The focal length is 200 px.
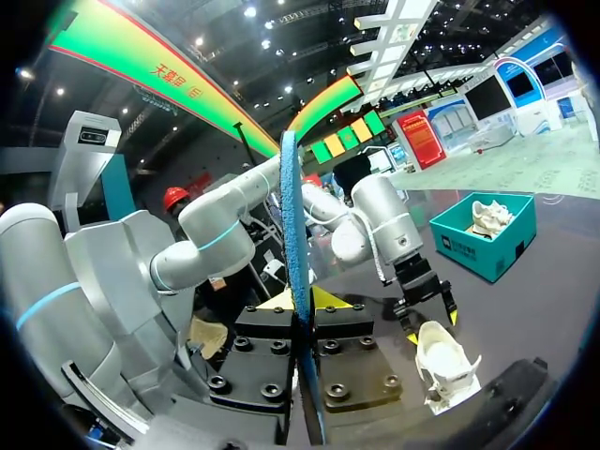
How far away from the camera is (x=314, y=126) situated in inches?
309.33

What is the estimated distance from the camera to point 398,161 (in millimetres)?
7225

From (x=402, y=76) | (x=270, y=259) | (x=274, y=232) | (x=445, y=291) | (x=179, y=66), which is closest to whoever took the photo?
(x=445, y=291)

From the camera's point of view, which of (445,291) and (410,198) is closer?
(445,291)

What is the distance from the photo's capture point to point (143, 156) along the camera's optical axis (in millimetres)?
5395

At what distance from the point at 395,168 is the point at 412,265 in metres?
8.052

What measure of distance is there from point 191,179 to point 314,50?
21.317 ft

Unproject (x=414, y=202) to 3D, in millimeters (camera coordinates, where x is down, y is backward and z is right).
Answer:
(-312, -4050, 2536)

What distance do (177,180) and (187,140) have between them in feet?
5.309

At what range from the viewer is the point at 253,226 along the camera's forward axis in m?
2.537

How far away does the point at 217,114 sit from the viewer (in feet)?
18.696

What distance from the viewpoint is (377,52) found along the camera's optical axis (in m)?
5.082

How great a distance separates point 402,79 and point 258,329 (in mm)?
10278

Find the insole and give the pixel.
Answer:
(292,282)

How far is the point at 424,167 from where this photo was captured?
641.3cm

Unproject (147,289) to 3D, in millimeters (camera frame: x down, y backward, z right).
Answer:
(178, -346, -378)

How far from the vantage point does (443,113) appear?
5651 mm

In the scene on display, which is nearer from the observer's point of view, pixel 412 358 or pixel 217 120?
pixel 412 358
